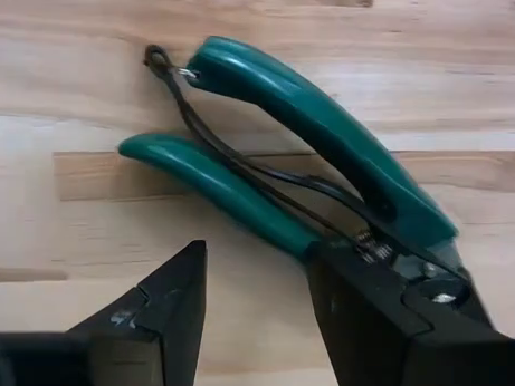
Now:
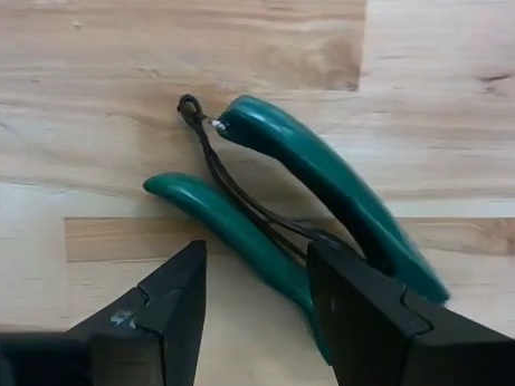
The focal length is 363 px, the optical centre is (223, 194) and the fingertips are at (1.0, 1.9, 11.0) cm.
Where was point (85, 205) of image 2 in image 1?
[74, 138]
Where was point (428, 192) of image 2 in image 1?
[445, 123]
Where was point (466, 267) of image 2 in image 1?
[482, 204]
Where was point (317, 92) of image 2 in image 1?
[326, 8]
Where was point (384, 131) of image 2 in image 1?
[399, 53]
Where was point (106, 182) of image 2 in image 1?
[96, 112]
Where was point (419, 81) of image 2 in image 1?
out of view
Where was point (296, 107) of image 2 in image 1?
[301, 26]
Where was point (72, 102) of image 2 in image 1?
[52, 20]
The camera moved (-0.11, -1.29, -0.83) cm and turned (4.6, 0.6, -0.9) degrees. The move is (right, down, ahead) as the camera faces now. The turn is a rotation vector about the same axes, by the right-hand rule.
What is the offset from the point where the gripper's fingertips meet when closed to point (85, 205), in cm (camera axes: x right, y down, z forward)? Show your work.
In image 1: (74, 138)
Lens distortion: small
With the camera's turn undone = (74, 138) rotated by (-4.6, -0.6, 0.9) degrees = (72, 165)
Parallax in y = 165 - 205 = -40 px
Pixels from centre = 165 - 194 = -29 px
Depth = (focal length × move down - pixels from centre × move ahead) / parallax = (363 × (-1.29) - (-29) × (-0.83)) / (-40) = (-468.27 - 24.07) / (-40) = -492.34 / (-40) = 12.3 cm
Right of the camera = (x - centre x) × depth / focal length = (85 - 223) × 12.3 / 363 = -4.7 cm
Down from the camera = (y - centre y) × depth / focal length = (205 - 194) × 12.3 / 363 = 0.4 cm
From the fingertips = (right, down, depth) - fingertips = (-4.7, 0.4, 12.3) - (1.0, 1.9, 11.0) = (-5.7, -1.5, 1.3) cm
Between the fingers? no
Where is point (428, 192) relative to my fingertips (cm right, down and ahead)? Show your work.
In image 1: (445, 123)
Lens distortion: small
With the camera's turn undone = (445, 123) rotated by (-4.6, -0.6, 0.9) degrees = (438, 157)
Parallax in y = 157 - 192 = -35 px
Pixels from centre = 157 - 194 = -37 px
Depth = (focal length × move down - pixels from centre × move ahead) / parallax = (363 × (-1.29) - (-37) × (-0.83)) / (-35) = (-468.27 - 30.71) / (-35) = -498.98 / (-35) = 14.3 cm
Right of the camera = (x - centre x) × depth / focal length = (428 - 223) × 14.3 / 363 = 8.1 cm
Down from the camera = (y - centre y) × depth / focal length = (192 - 194) × 14.3 / 363 = -0.1 cm
From the fingertips = (right, down, depth) - fingertips = (8.1, -0.1, 14.3) - (1.0, 1.9, 11.0) = (7.1, -2.0, 3.3) cm
Between the fingers? no
